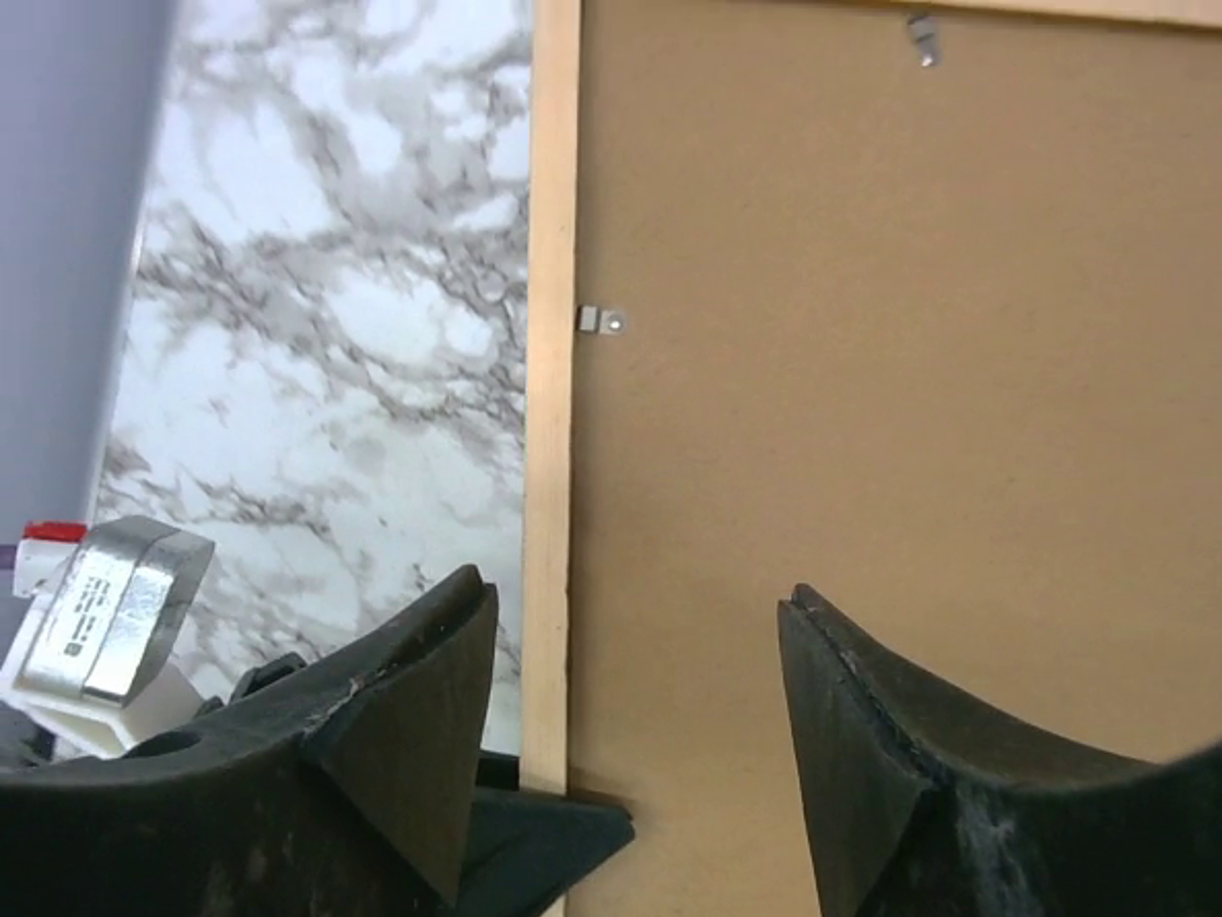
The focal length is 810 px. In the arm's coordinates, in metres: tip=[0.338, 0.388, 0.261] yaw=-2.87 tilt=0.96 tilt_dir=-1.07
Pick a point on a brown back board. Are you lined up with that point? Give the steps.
Brown back board: pixel (963, 361)
Going straight down, the gripper lands at: (771, 576)
Gap right in the image ~ 0.064 m
Gap up in the image ~ 0.074 m
Image right, in the arm's axes = (cos(yaw), sin(yaw)) = (cos(-2.87), sin(-2.87)) = (-0.963, -0.268)
Image up, in the arm's axes = (-sin(yaw), cos(yaw)) = (0.268, -0.963)
Move = gap right * image right + gap up * image up = 0.064 * (-0.963, -0.268) + 0.074 * (0.268, -0.963) = (-0.042, -0.088) m
New position = tip + move = (0.338, 0.388) + (-0.042, -0.088) = (0.296, 0.300) m
Length of the move = sqrt((-0.042)**2 + (-0.088)**2) = 0.098 m
Lined up (within 0.02 m)? 0.098 >= 0.02, so no
